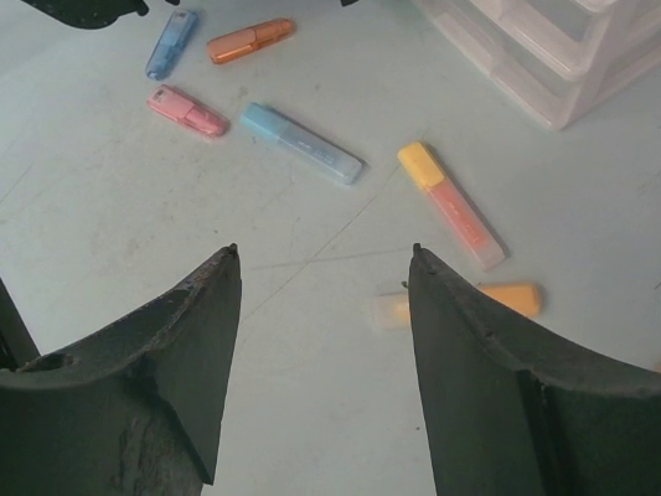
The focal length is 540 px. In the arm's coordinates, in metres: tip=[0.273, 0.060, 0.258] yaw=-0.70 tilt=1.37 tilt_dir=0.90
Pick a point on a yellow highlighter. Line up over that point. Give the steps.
Yellow highlighter: pixel (388, 315)
Going straight down, the gripper lands at: (379, 385)
Offset right in the picture ≈ 0.008 m
Offset up in the picture ≈ 0.048 m
Picture right, in the arm's axes = (cos(yaw), sin(yaw)) = (cos(-0.70), sin(-0.70)) = (0.765, -0.644)
Picture up, in the arm's axes = (-sin(yaw), cos(yaw)) = (0.644, 0.765)
Move = offset right × picture right + offset up × picture up = 0.008 × (0.765, -0.644) + 0.048 × (0.644, 0.765) = (0.037, 0.032) m
Goal = tip + move = (0.273, 0.060) + (0.037, 0.032) = (0.310, 0.092) m
Distance to move = √(0.037² + 0.032²) = 0.049 m
Lined up before the move (within 0.02 m)? 0.049 ≥ 0.02, so no
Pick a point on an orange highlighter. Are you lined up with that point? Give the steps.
Orange highlighter: pixel (435, 185)
Going straight down, the gripper lands at: (379, 385)
Offset right in the picture ≈ 0.049 m
Offset up in the picture ≈ 0.143 m
Picture right, in the arm's axes = (cos(yaw), sin(yaw)) = (cos(-0.70), sin(-0.70)) = (0.765, -0.644)
Picture up, in the arm's axes = (-sin(yaw), cos(yaw)) = (0.644, 0.765)
Move = offset right × picture right + offset up × picture up = 0.049 × (0.765, -0.644) + 0.143 × (0.644, 0.765) = (0.130, 0.078) m
Goal = tip + move = (0.273, 0.060) + (0.130, 0.078) = (0.403, 0.138) m
Distance to move = √(0.130² + 0.078²) = 0.152 m
Lined up (within 0.02 m)? 0.152 ≥ 0.02, so no
